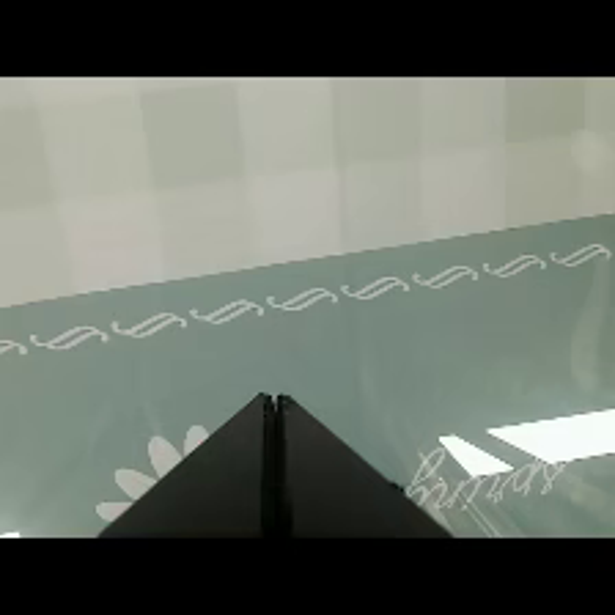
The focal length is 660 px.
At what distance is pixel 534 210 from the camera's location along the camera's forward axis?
310 millimetres

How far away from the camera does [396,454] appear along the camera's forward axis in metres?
0.34

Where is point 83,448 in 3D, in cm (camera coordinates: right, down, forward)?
(-9.4, 6.0, 30.4)

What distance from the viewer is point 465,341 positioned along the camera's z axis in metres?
0.33

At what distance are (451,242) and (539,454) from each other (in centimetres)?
13.2

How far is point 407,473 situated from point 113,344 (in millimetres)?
164

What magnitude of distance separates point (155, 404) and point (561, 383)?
0.21 m

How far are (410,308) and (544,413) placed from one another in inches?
3.93

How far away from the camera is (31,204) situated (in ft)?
0.88

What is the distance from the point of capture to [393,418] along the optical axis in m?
0.33

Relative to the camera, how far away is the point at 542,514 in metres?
0.37

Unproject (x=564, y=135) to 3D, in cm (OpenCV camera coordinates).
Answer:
(12.7, -8.3, 30.1)

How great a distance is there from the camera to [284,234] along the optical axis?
11.48 inches

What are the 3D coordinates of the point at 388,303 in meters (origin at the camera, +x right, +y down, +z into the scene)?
(0.048, -0.007, 0.312)

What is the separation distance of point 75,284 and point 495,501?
0.806ft

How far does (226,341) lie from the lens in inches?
11.90

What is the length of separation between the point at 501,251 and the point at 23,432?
237mm

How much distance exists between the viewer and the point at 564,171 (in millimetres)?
306
